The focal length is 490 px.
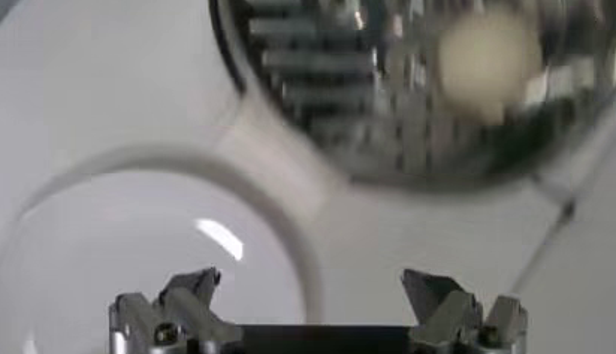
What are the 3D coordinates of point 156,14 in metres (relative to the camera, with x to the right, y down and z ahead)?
(-0.149, -0.160, 0.469)

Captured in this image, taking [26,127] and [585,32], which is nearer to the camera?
[585,32]

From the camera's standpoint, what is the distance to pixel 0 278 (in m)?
0.432

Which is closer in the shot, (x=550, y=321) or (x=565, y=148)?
(x=565, y=148)

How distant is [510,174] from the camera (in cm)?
32.9

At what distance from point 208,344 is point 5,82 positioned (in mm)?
415

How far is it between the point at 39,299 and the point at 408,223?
1.240 ft

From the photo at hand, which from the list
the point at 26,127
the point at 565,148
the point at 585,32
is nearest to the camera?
the point at 565,148

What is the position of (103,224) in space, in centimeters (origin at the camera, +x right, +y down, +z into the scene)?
(-19.5, 4.5, 45.8)

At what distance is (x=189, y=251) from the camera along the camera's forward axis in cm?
48.2

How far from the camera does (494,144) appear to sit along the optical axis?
373 millimetres

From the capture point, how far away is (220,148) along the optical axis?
491mm

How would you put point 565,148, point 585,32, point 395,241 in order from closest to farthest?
point 565,148
point 585,32
point 395,241

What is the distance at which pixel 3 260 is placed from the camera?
43.1cm

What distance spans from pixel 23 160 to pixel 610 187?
632 mm

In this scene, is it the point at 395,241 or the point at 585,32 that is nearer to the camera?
the point at 585,32

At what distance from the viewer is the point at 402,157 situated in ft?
1.239

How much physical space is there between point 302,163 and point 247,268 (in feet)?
0.394

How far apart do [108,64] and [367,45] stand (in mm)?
256

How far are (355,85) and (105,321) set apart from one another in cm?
33.0

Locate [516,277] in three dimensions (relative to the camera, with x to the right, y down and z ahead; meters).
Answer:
(0.237, 0.114, 0.570)

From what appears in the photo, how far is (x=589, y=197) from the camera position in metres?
0.579

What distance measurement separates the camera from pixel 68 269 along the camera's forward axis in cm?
45.7
